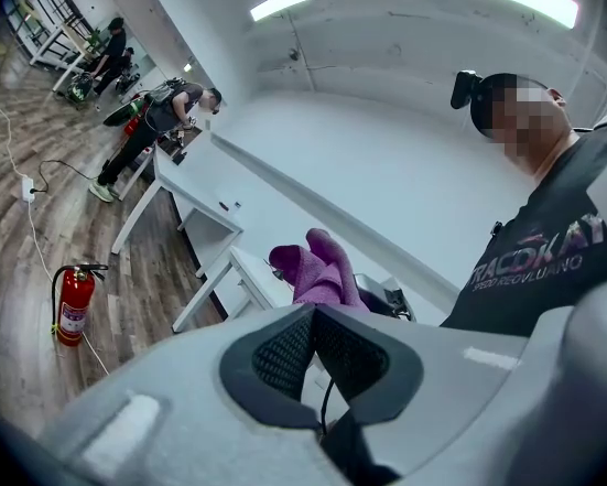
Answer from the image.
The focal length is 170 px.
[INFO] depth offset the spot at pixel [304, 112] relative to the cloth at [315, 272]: 1.68 m
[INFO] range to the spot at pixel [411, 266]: 1.04 m
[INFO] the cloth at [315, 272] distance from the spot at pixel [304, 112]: 2.43 m
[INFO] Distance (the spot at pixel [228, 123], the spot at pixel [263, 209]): 2.19 m
